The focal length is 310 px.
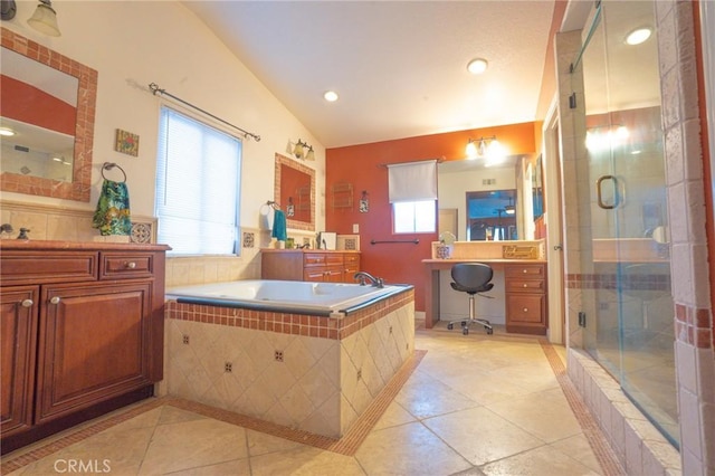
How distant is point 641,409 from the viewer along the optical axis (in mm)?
1236

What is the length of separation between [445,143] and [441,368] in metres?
2.86

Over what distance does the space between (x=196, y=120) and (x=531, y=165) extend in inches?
141

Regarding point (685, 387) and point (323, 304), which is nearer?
point (685, 387)

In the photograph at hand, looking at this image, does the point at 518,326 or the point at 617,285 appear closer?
the point at 617,285

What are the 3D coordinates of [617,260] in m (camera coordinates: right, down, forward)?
(1.34, 0.12, 1.63)

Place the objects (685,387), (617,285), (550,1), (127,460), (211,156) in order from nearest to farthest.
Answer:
(685,387)
(127,460)
(617,285)
(550,1)
(211,156)

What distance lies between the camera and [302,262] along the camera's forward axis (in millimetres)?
3219

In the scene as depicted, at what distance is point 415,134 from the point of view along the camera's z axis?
13.8 ft

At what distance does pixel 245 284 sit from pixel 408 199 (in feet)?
7.73

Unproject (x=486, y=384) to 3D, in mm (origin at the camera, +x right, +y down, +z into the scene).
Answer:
(822, 936, 2004)

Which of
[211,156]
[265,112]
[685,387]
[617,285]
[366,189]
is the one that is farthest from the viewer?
[366,189]

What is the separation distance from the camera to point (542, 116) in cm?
317

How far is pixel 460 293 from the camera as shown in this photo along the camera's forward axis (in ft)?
12.7

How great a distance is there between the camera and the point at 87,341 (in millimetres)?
1493

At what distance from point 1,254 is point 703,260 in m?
2.26

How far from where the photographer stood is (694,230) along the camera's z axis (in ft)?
2.50

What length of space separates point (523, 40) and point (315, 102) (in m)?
2.19

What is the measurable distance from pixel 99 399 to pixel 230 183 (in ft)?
6.79

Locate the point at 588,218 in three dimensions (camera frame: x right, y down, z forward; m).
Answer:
(1.50, -0.13, 2.04)

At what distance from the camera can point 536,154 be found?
3533mm

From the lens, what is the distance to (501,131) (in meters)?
3.84

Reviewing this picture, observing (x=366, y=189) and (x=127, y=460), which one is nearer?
(x=127, y=460)
